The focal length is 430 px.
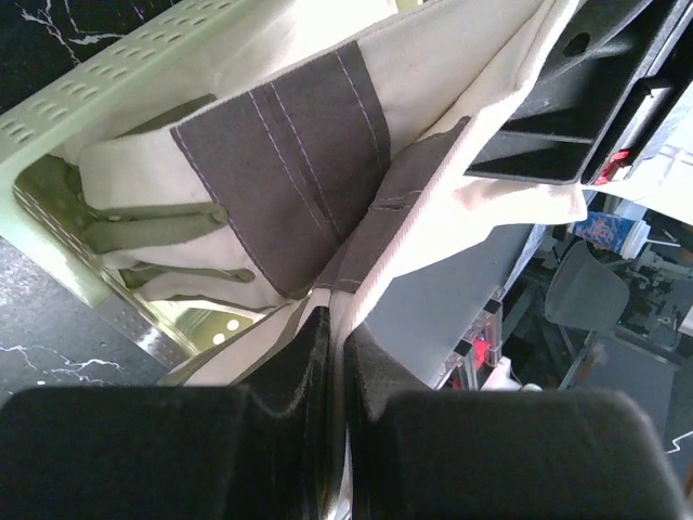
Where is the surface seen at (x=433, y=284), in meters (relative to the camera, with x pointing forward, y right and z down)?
(0.632, 0.142, 0.030)

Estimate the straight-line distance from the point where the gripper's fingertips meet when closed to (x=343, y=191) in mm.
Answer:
72

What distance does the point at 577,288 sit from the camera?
1972mm

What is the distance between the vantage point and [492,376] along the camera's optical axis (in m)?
1.04

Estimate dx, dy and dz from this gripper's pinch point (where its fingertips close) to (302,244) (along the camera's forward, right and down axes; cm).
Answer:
(5.5, -1.6, -2.8)

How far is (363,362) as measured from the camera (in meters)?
0.09

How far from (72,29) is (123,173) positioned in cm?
7.9

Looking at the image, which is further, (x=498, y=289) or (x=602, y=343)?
(x=602, y=343)

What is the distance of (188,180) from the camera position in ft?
0.60

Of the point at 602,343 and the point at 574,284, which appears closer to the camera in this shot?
the point at 574,284

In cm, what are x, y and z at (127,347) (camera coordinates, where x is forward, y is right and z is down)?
(29.4, -14.7, 5.8)

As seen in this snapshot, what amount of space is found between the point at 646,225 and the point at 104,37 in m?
1.07

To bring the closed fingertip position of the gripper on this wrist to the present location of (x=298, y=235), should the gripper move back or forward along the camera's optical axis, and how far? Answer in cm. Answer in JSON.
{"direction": "forward", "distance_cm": 5.3}

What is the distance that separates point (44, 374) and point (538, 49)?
1.011ft

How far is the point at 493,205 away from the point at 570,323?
81.80 inches

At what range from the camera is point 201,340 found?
1.062 ft

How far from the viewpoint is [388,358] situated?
3.80 inches

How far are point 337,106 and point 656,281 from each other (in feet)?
12.35

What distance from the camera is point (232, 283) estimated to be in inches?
8.50

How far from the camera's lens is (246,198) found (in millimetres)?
189

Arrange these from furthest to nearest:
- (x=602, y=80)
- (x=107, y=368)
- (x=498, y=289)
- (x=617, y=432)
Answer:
1. (x=498, y=289)
2. (x=107, y=368)
3. (x=602, y=80)
4. (x=617, y=432)

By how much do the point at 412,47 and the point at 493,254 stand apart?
2.181 feet

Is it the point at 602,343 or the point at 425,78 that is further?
the point at 602,343

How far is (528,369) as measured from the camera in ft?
10.91

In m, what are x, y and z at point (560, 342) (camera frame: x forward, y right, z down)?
(3.260, 1.718, 0.611)

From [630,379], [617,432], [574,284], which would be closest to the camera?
[617,432]

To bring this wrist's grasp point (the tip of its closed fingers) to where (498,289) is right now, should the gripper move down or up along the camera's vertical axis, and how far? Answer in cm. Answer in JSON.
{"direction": "down", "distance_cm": 3.6}
